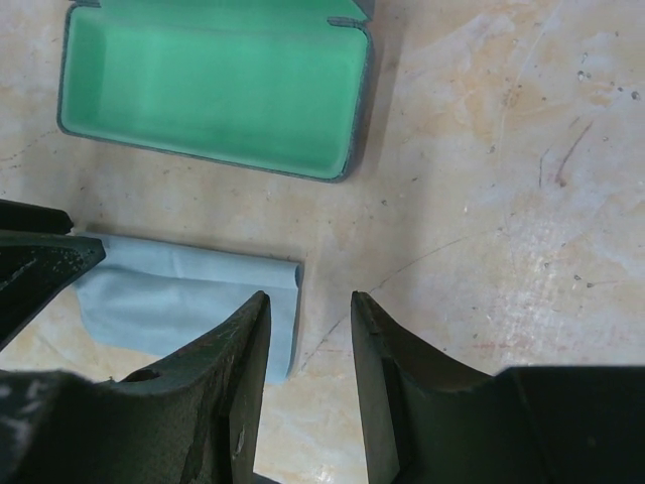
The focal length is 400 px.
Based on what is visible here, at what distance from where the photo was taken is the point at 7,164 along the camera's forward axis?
0.794ft

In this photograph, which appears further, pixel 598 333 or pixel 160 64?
pixel 160 64

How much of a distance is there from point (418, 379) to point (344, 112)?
0.14 meters

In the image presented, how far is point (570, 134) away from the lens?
0.519ft

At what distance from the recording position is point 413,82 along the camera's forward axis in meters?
0.17

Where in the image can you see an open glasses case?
(212, 87)

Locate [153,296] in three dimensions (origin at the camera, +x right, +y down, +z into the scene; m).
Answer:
(-0.094, 0.029, 0.219)

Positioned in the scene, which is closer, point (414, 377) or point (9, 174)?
point (414, 377)

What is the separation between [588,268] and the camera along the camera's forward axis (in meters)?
0.16

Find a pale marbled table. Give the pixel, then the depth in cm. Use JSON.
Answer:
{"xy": [484, 152], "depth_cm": 16.8}

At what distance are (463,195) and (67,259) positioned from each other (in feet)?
0.63

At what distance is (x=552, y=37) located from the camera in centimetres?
15.7

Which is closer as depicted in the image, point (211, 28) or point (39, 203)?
point (211, 28)

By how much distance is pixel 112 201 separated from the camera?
22.3 centimetres

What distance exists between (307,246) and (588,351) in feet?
0.42

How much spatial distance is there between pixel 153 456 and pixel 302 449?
0.17 metres

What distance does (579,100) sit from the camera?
15.6 centimetres

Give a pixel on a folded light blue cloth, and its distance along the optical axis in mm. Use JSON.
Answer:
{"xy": [186, 297], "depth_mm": 213}

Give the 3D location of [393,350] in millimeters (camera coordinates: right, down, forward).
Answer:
(16, 24, 89)

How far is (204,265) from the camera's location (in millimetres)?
207
